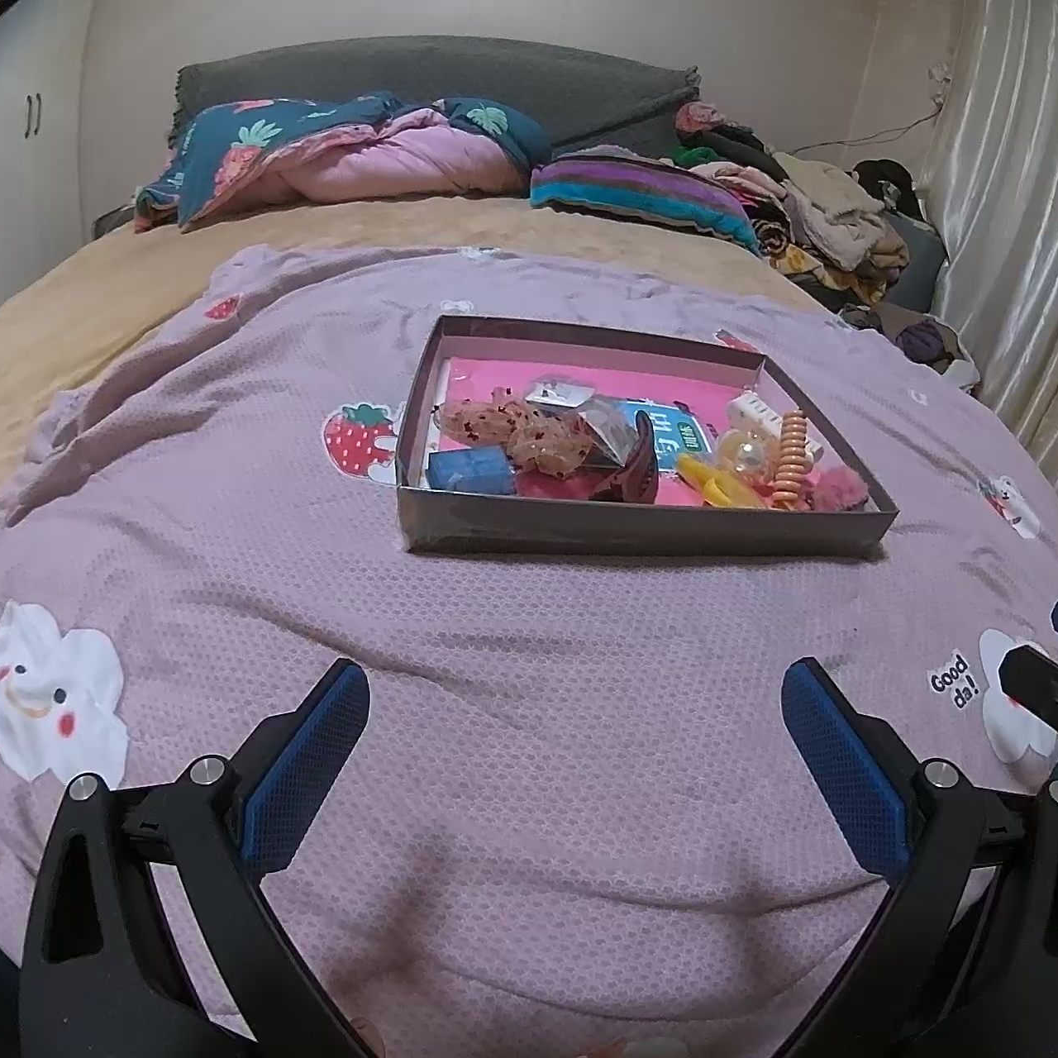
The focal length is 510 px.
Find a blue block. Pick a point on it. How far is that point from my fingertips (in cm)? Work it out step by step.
Where the fingertips would meet: pixel (571, 659), depth: about 13.1 cm
Blue block: pixel (469, 468), depth: about 25.9 cm
Ahead = object depth - fingertip depth = 25.9 - 13.1 = 12.8 cm
Right of the fingertips: about -5.3 cm
Down from the fingertips: about -6.5 cm
Distance = sqrt(ahead^2 + right^2 + down^2) = sqrt(12.8^2 + (-5.3)^2 + (-6.5)^2) = 15.3 cm
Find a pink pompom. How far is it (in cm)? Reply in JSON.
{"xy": [841, 490], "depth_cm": 30.4}
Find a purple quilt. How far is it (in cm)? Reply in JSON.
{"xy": [574, 837], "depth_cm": 15.9}
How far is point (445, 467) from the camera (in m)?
0.256
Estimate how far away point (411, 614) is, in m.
0.217
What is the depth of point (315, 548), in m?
0.233
